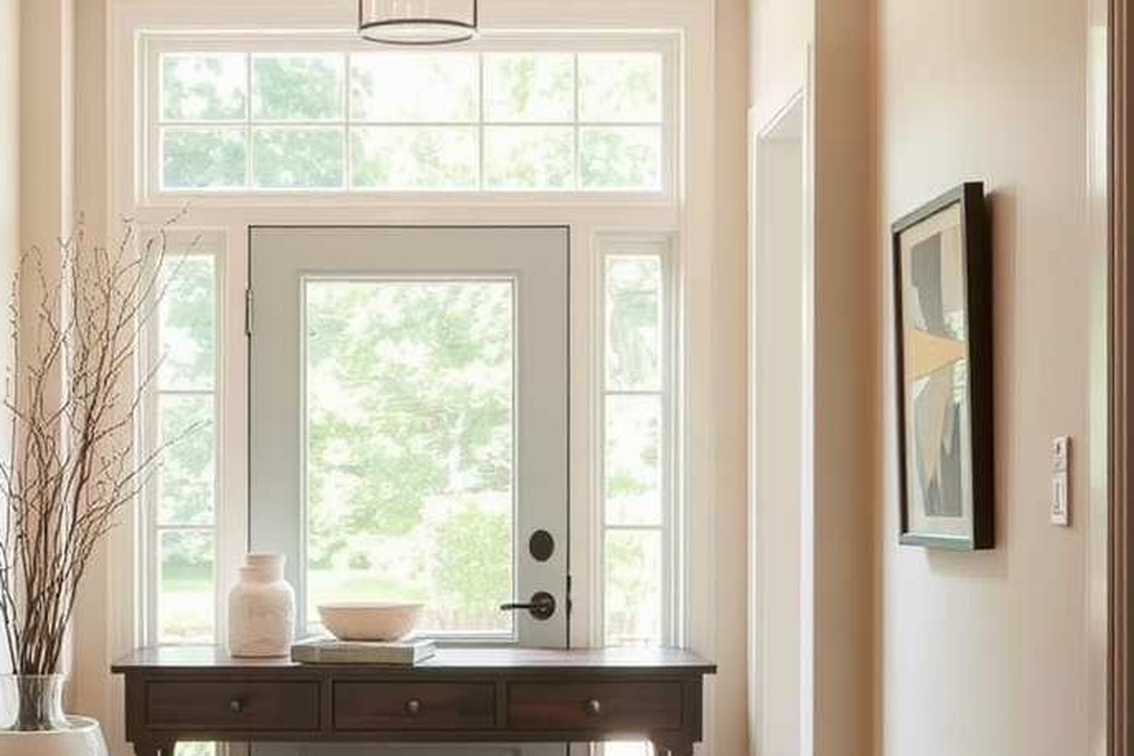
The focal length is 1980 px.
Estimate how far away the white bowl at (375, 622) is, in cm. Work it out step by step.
Edges: (318, 616), (420, 614)
True size: about 26.3 cm
Apparent size = sqrt((420 - 318)^2 + (616 - 614)^2) = 102 px
Depth = focal length * true size / apparent size = 1980 * 26.3 / 102 = 510.5 cm
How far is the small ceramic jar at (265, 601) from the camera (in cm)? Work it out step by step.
Edges: (262, 553), (260, 661)
True size: about 27.9 cm
Apparent size = sqrt((262 - 260)^2 + (661 - 553)^2) = 108 px
Depth = focal length * true size / apparent size = 1980 * 27.9 / 108 = 511.5 cm
